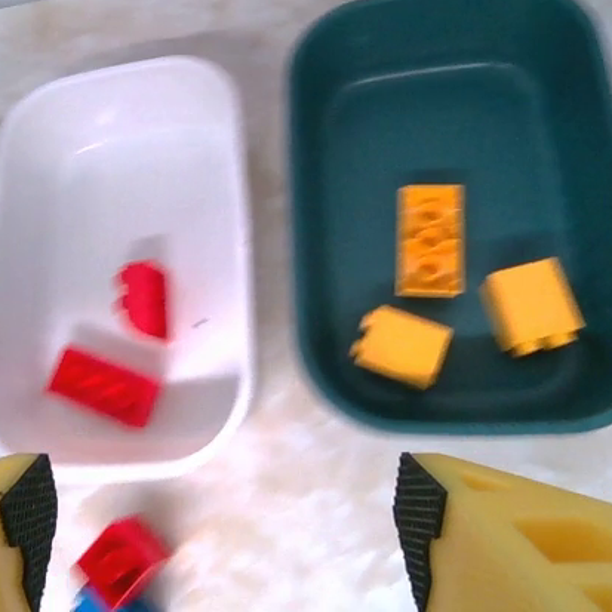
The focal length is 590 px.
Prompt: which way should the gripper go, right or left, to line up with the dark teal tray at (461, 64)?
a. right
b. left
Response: a.

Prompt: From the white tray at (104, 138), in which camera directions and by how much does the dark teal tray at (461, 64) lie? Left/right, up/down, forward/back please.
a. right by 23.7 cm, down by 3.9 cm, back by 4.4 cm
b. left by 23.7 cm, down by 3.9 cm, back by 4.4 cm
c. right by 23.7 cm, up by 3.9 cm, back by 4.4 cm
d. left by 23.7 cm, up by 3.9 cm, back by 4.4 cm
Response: c.

